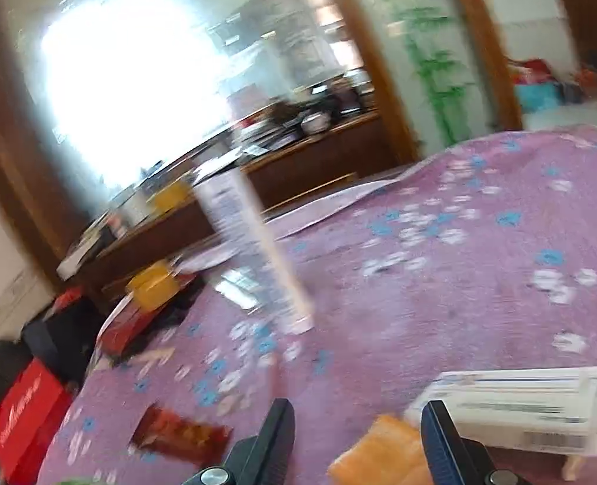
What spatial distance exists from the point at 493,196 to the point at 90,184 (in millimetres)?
1397

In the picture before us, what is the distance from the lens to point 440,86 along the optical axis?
2.516ft

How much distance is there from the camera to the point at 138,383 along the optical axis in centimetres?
40.1

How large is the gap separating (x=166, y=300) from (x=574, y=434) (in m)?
0.477

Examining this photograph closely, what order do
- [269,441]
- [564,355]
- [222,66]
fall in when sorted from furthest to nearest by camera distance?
1. [222,66]
2. [564,355]
3. [269,441]

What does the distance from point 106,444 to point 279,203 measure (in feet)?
1.961

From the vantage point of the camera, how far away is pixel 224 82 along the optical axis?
1989 mm

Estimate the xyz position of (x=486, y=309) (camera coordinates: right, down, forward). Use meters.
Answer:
(0.142, 0.047, 0.244)

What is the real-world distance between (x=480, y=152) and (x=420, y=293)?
31.7cm

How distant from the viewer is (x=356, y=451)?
0.168 metres

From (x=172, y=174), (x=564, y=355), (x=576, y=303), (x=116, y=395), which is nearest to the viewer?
(x=564, y=355)

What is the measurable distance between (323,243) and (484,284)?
232 mm

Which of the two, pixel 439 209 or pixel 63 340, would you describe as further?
pixel 63 340

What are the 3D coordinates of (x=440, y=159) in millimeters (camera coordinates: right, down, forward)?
(206, -132, 505)

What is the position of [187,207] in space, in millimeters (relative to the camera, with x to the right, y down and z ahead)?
(-270, -93, 857)

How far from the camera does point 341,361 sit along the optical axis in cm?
27.0

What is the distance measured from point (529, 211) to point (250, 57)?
2039mm

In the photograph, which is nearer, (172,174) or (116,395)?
(116,395)

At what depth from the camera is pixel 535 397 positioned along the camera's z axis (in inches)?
5.43

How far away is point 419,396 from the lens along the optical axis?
0.632 feet

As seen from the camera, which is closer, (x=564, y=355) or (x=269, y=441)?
(x=269, y=441)

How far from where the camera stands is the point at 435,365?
223 mm

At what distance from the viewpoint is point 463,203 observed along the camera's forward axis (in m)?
0.398
